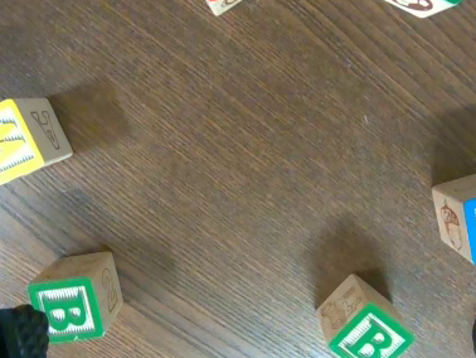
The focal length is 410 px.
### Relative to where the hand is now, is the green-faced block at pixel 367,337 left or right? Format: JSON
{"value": "right"}

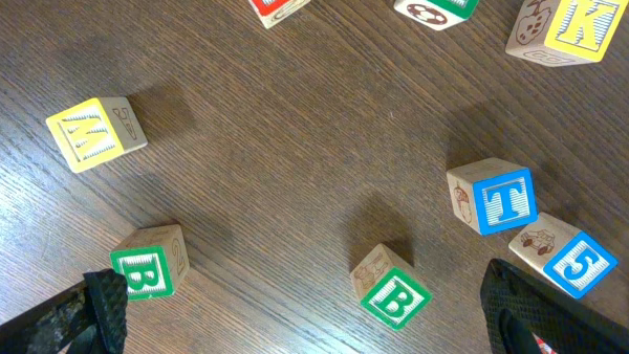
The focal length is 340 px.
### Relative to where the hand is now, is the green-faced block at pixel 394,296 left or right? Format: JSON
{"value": "right"}

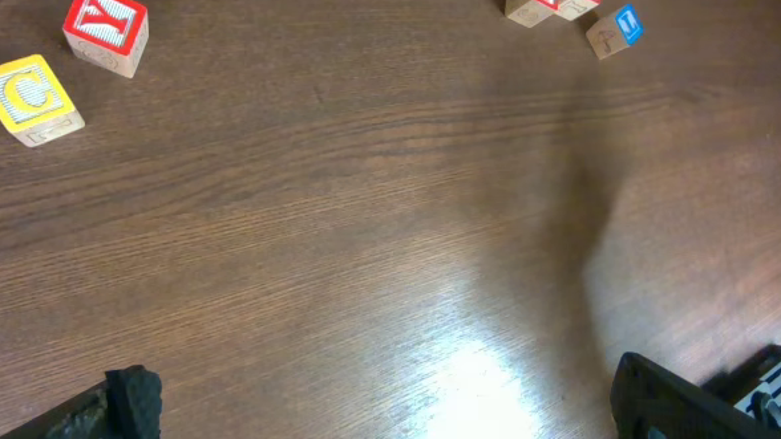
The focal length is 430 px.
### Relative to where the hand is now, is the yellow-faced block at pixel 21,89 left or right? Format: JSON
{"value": "left"}

